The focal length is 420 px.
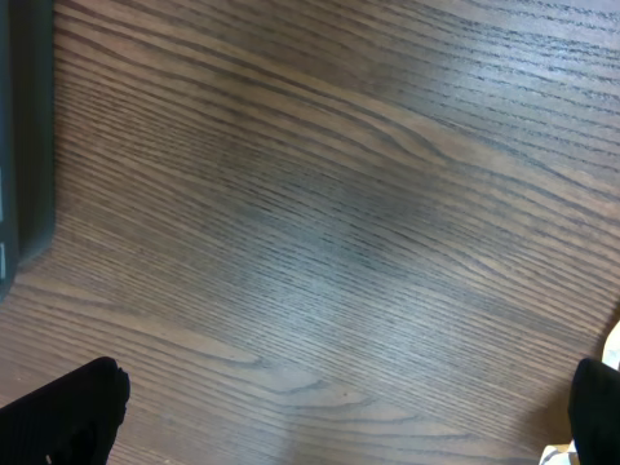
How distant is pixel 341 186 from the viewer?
0.201 meters

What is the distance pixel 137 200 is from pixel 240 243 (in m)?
0.059

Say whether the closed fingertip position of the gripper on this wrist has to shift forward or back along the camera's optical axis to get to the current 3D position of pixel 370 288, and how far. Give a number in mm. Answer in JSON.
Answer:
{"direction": "forward", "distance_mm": 123}

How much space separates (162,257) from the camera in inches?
9.38

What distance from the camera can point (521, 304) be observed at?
20.2 centimetres

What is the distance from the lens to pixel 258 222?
218 mm

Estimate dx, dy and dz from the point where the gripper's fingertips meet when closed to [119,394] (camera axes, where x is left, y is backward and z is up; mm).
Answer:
(49, -1, -2)

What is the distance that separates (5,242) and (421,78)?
7.83 inches

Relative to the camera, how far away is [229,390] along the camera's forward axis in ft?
0.867

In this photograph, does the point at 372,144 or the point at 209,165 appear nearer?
the point at 372,144

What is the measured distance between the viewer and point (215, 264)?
0.232 meters

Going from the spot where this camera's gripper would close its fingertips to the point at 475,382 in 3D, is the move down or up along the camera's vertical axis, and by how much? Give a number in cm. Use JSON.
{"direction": "down", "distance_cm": 4.9}

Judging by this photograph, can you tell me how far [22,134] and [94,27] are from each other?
5.9 cm

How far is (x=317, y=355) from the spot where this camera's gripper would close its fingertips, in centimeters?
15.0

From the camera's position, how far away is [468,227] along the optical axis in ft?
0.639

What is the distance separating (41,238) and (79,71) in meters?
0.091

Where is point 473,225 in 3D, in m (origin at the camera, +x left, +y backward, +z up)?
(-0.078, -0.194, 0.003)

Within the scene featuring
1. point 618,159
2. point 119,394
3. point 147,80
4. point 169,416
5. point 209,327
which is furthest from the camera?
point 169,416

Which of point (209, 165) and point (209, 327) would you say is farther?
point (209, 327)

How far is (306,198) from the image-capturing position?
20.7cm

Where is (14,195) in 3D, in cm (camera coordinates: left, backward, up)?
(13.1, -19.6, 1.6)

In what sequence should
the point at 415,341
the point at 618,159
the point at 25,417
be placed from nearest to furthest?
1. the point at 25,417
2. the point at 618,159
3. the point at 415,341

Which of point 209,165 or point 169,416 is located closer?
point 209,165

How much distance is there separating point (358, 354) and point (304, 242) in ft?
0.238

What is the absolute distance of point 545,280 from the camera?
195 millimetres

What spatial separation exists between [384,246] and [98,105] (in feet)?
0.513

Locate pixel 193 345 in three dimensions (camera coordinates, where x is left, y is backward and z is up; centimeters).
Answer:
(6.9, -25.6, -6.8)
